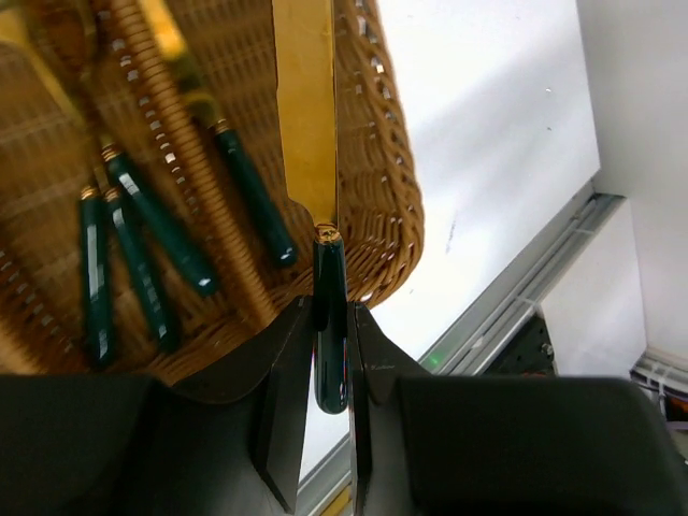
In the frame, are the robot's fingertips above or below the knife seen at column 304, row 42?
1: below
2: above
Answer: 1
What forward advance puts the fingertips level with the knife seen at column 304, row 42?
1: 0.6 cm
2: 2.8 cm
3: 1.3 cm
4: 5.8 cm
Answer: 2
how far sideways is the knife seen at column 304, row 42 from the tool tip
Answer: left: 0.4 cm
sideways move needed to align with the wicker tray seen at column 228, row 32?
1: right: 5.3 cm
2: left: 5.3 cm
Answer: 2
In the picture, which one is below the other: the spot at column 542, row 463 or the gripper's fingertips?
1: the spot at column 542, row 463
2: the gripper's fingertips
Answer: 1
